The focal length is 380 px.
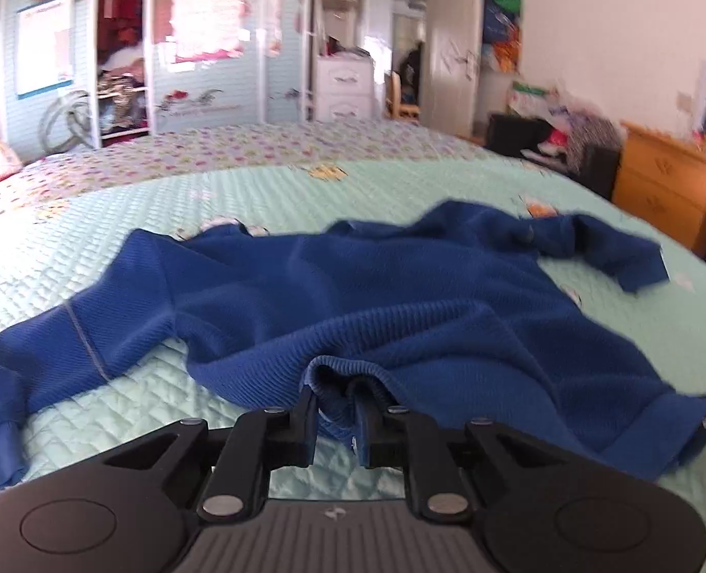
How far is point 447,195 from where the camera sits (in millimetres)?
636

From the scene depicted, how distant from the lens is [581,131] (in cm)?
144.8

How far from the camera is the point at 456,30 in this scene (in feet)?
7.308

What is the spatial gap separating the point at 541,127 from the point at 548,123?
0.057 m

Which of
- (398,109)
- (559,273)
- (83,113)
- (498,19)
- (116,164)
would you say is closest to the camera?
(559,273)

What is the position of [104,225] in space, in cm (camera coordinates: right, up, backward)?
(-37.1, 9.5, -48.1)

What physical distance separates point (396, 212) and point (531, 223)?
0.636ft

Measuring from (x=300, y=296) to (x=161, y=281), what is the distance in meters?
0.137

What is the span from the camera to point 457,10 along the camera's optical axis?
2.157 metres

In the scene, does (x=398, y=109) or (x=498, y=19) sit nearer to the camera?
(x=498, y=19)

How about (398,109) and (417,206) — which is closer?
(417,206)

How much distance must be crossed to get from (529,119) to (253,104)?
153.9cm

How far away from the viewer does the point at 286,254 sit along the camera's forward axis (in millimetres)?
374

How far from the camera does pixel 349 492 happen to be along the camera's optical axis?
0.175 meters

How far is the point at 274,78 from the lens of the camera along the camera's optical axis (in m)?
2.000

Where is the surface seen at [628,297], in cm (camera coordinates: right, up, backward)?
(33.3, -0.9, -37.1)

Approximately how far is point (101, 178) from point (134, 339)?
74.4cm

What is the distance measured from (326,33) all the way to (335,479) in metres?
2.644

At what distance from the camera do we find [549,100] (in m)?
1.757

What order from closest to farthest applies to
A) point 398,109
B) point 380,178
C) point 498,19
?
point 380,178 < point 498,19 < point 398,109

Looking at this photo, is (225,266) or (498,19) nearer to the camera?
(225,266)

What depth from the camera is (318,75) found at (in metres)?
2.061

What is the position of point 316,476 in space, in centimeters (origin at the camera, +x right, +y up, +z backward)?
(-1.8, -9.9, -18.2)
